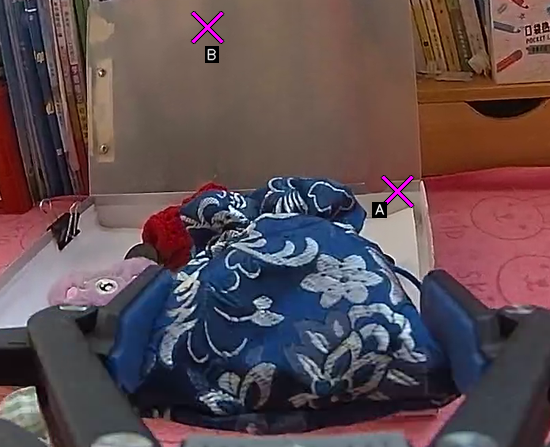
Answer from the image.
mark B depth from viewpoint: 52.0 centimeters.
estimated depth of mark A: 47.1 centimeters.
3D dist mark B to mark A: 22.9 centimeters.
